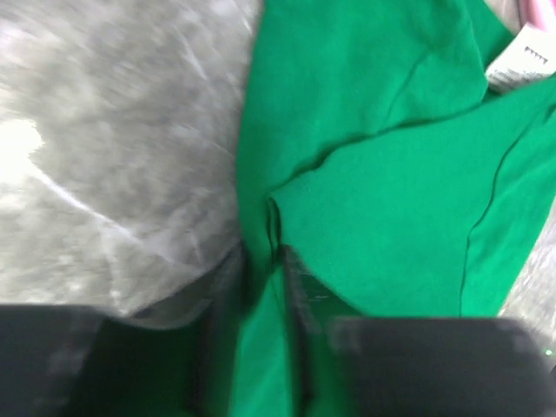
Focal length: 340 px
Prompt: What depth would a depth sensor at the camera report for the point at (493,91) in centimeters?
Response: about 19.4 cm

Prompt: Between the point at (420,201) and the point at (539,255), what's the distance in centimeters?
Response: about 18.7 cm

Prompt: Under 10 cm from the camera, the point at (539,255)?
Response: no

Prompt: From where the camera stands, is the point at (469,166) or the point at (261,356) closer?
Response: the point at (261,356)

